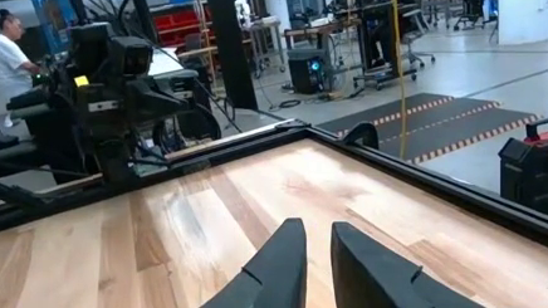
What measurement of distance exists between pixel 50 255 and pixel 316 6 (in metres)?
5.140

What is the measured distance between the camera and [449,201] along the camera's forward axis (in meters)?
0.477

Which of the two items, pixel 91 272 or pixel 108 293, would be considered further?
pixel 91 272

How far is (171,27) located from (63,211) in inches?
167.14

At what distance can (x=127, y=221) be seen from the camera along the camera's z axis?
23.59 inches

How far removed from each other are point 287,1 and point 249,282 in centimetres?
542.4

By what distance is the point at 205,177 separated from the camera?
0.714 metres

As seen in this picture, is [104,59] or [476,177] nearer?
[104,59]

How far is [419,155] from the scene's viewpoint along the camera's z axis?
8.673ft

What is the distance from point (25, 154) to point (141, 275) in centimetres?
74.3

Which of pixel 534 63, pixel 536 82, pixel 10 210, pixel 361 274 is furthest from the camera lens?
pixel 534 63

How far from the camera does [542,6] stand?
4581mm

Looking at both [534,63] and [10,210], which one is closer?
[10,210]

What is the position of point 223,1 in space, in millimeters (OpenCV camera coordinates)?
(-306, -917, 2508)

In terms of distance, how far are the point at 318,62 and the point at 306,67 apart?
0.151m

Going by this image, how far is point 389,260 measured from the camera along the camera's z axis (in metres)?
0.079

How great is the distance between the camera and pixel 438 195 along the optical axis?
495 mm

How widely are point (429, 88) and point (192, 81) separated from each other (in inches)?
153.11

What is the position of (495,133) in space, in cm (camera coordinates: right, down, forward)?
(149.3, -13.4, 272.8)

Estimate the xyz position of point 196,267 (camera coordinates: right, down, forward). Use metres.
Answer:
(-0.085, 0.125, 0.449)

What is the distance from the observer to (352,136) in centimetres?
70.6

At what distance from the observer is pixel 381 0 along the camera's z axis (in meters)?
4.470

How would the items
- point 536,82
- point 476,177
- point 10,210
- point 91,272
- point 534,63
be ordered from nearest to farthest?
1. point 91,272
2. point 10,210
3. point 476,177
4. point 536,82
5. point 534,63
